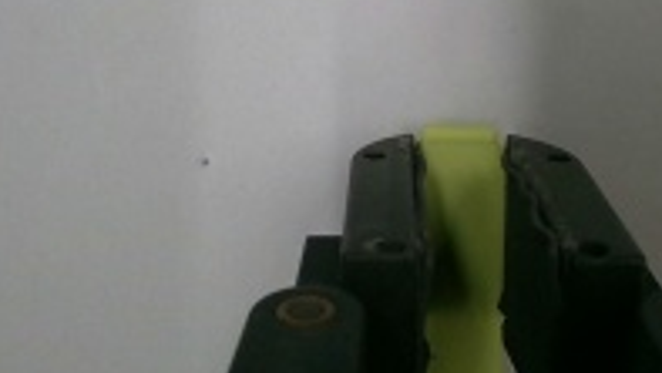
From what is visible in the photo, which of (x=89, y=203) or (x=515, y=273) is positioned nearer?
(x=515, y=273)

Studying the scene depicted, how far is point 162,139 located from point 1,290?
0.033 metres

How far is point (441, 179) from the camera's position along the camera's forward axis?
0.297ft

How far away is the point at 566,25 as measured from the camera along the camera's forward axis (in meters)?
0.112

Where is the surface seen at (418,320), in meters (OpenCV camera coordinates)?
(0.009, 0.013, 0.071)

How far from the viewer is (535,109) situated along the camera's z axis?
0.113 meters

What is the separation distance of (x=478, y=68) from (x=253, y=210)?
4.1 centimetres

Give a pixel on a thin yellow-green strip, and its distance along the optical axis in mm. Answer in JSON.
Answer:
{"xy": [458, 243], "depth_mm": 89}

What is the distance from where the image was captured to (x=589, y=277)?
68 mm

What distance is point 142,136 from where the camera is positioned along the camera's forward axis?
112mm

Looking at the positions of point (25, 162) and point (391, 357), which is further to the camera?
point (25, 162)

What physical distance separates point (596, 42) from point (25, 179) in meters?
0.090

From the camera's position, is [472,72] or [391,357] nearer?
[391,357]

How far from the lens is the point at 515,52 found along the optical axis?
0.112 m

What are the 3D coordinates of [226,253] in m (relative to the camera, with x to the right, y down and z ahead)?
(-0.016, 0.010, 0.114)

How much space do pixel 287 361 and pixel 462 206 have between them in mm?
36

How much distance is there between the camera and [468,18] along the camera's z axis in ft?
0.366

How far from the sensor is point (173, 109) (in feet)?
0.368
